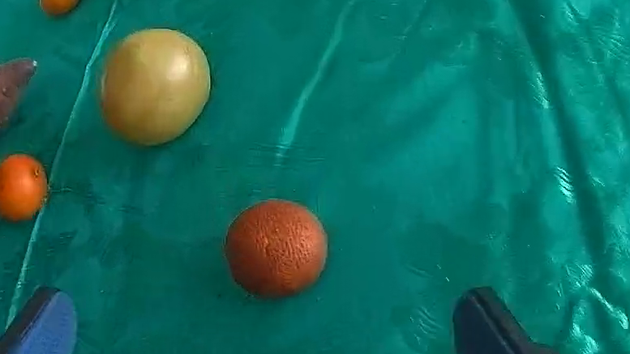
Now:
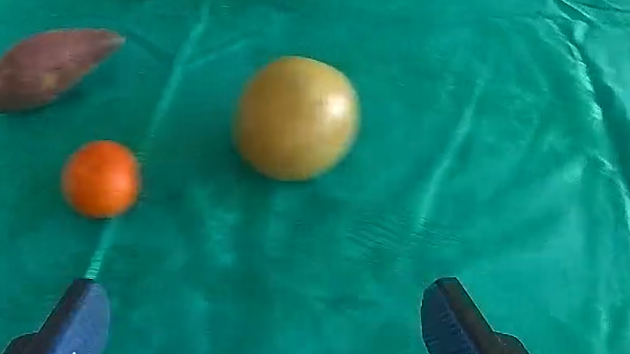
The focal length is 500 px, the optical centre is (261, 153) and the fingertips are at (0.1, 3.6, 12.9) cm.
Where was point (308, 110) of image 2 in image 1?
[142, 77]
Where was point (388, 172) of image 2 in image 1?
[254, 108]
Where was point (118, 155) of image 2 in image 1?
[21, 164]
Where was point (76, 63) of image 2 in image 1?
[4, 94]
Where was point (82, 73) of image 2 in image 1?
[15, 100]
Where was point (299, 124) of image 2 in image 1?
[136, 92]
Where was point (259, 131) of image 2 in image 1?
[111, 108]
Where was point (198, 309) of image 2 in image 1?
[96, 276]
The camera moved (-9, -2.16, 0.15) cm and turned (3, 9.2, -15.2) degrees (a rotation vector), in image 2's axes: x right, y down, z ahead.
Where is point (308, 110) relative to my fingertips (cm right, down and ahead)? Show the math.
Same point in image 1: (142, 77)
Lens distortion: small
Without the rotation = (142, 77) rotated by (-3, -9.2, 15.2) degrees = (78, 60)
Shift in x = 78 - 308 = -230 px
Pixels from centre = 78 - 261 = -183 px
Depth = (focal length * move right - pixels from centre * move ahead) / shift = (500 * (-9) - (-183) * 0.15) / (-230) = (-4500 - (-27.45)) / (-230) = -4472.55 / (-230) = 19.4 cm
Right of the camera = (x - centre x) * depth / focal length = (308 - 261) * 19.4 / 500 = 1.8 cm
Down from the camera = (y - centre y) * depth / focal length = (110 - 153) * 19.4 / 500 = -1.7 cm
From the fingertips = (right, down, depth) - fingertips = (1.8, -1.7, 19.4) - (0.1, 3.6, 12.9) = (1.7, -5.3, 6.5) cm
Would the fingertips close on that exact spot? no
